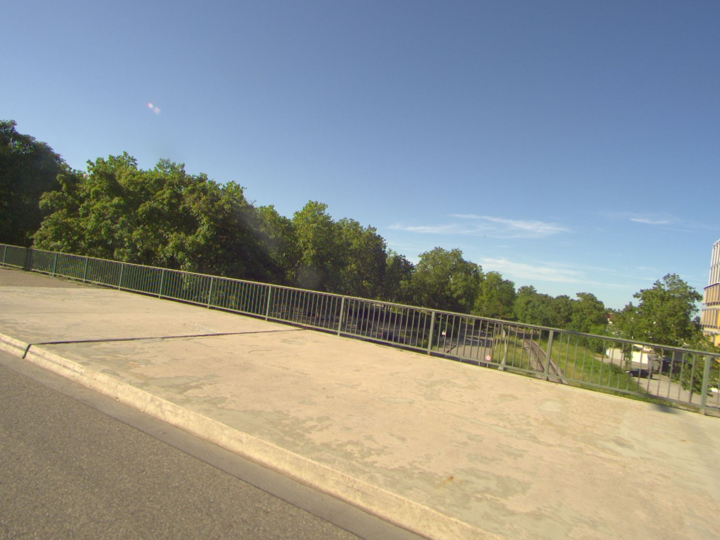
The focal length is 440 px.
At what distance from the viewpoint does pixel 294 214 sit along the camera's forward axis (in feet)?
180

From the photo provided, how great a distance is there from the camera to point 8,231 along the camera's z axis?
1125 inches

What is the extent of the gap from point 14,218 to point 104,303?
2436 cm

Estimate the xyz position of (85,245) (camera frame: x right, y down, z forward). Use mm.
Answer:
(-12470, -1046, 20179)

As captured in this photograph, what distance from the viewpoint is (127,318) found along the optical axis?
9.45 meters

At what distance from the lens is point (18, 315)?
8.25m

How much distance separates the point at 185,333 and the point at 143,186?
13885mm

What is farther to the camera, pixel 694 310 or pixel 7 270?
pixel 694 310

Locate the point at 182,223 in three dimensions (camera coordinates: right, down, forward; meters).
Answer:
(-7.74, -1.93, 19.43)

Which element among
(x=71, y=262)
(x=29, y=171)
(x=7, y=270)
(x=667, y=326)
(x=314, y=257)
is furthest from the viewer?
(x=667, y=326)

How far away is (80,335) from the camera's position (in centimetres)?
712

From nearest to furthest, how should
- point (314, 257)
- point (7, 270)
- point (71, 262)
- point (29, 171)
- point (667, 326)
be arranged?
point (71, 262) < point (7, 270) < point (29, 171) < point (314, 257) < point (667, 326)

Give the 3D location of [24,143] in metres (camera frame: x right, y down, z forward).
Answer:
(-23.93, -8.67, 31.82)

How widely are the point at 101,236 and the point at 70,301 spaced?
906cm

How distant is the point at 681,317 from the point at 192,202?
279ft

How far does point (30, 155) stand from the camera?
3155 cm

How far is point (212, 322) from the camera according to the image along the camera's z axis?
10.3m

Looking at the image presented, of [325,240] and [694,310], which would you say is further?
[694,310]

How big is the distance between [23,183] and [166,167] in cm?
1084

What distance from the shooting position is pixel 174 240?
57.2ft

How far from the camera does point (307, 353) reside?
26.0 ft

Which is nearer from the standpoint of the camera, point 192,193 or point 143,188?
point 192,193

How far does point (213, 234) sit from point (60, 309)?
8854 millimetres
